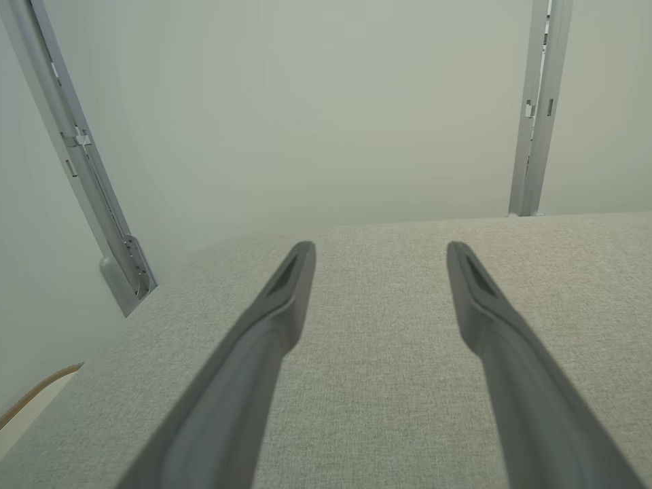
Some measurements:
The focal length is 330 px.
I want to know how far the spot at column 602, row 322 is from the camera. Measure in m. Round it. 0.26 metres
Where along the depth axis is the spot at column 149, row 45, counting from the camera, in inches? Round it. 27 inches
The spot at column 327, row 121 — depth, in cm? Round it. 70 centimetres
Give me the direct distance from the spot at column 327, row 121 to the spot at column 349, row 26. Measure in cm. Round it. 18 centimetres
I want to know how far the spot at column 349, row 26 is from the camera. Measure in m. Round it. 0.61 metres
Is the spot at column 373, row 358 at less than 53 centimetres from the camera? Yes
